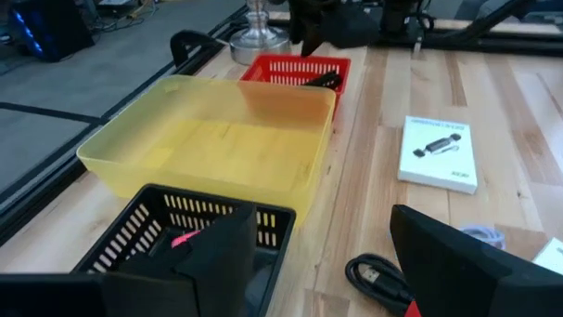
Query: In the picture, is moving to the black slotted basket seen at (168, 211) from the centre a move away from or towards the left edge?
Result: towards
Query: Suppose you trimmed away the left half of the picture. Would most of the black slotted basket seen at (168, 211) remain?
Result: no
